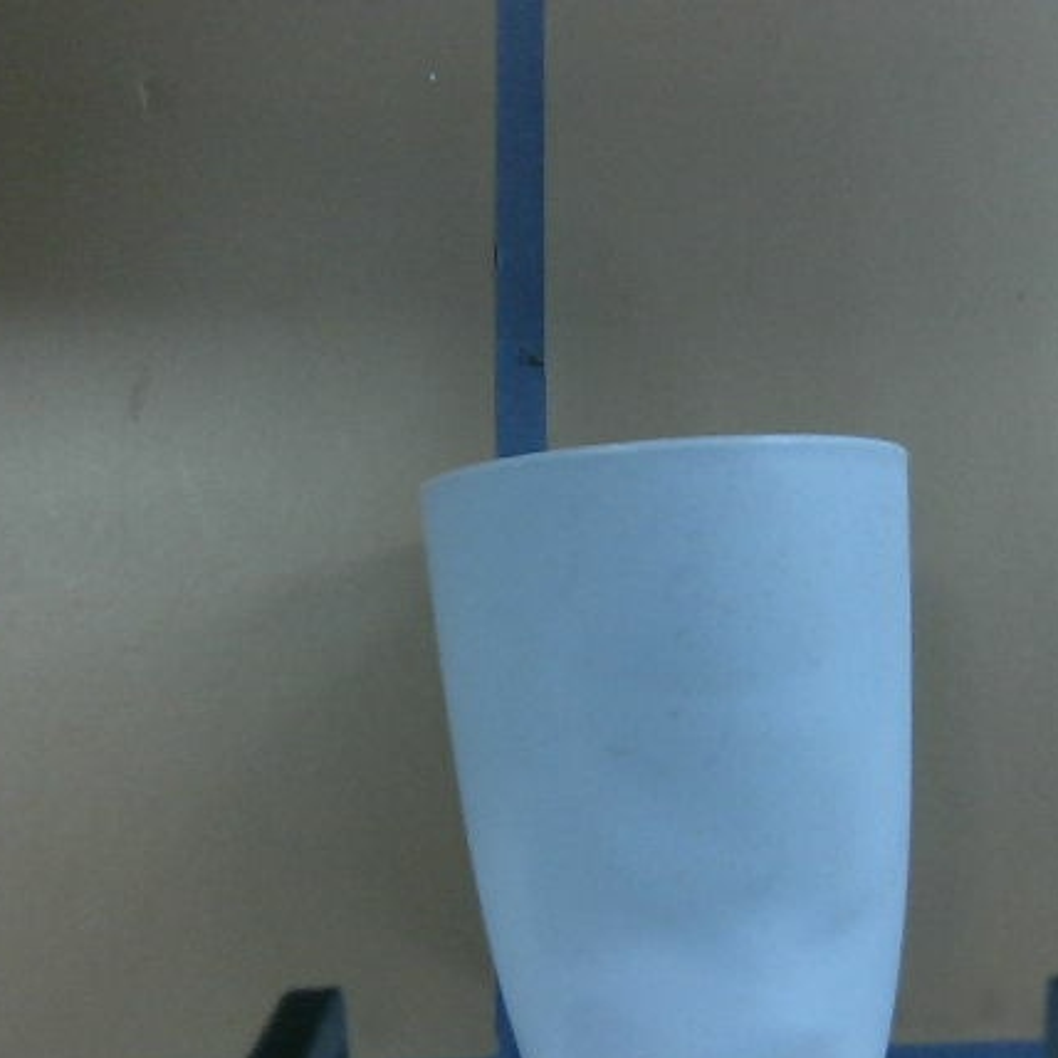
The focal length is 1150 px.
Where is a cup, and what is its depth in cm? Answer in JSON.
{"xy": [673, 619], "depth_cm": 15.5}
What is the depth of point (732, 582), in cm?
15.5
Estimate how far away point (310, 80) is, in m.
0.23
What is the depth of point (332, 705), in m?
0.22
